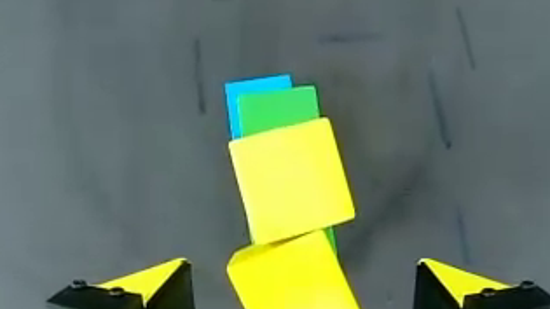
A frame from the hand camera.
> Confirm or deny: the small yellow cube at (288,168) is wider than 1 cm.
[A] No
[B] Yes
[B] Yes
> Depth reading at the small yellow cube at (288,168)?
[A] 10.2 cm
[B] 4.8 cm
[A] 10.2 cm
